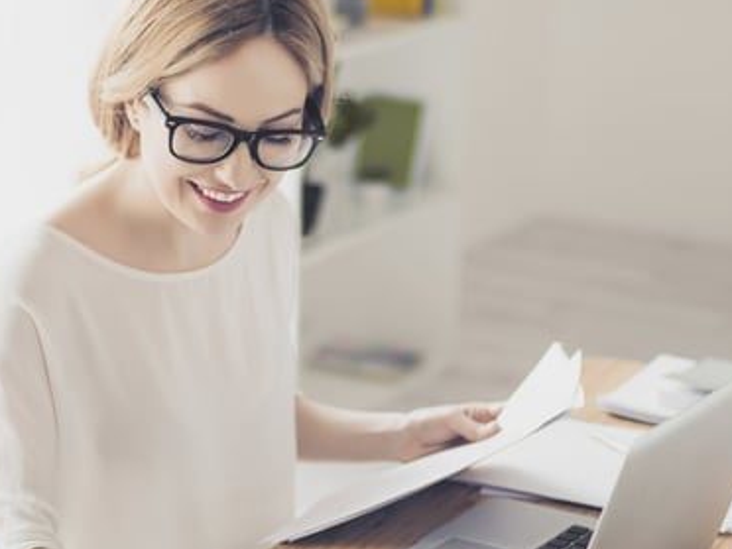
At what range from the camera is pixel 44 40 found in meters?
3.39

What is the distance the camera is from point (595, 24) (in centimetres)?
563

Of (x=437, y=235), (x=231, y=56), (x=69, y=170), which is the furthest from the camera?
(x=437, y=235)

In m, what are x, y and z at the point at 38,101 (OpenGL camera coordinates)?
(-0.64, 0.34, -3.42)

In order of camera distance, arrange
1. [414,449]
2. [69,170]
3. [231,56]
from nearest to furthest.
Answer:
1. [231,56]
2. [414,449]
3. [69,170]

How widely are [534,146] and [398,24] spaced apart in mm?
1806

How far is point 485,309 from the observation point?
4.81 m

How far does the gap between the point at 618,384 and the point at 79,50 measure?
1.67 metres

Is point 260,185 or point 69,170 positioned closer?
point 260,185

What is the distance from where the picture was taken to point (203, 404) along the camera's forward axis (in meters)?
1.78

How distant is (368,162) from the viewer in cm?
410

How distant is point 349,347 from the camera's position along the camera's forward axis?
13.8 feet

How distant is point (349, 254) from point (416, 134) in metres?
0.34

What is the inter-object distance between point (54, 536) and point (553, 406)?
0.47 m

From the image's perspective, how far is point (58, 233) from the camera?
1.66m

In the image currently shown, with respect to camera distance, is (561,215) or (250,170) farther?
(561,215)

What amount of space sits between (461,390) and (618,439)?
7.45ft

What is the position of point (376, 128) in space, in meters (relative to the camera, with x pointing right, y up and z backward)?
(0.03, 0.34, -4.08)

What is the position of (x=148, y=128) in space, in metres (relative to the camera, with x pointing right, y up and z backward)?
(-0.20, 0.13, -1.60)

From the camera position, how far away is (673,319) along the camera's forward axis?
479 centimetres

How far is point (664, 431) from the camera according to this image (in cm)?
133

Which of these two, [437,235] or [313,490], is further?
[437,235]

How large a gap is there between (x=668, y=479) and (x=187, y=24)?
58cm
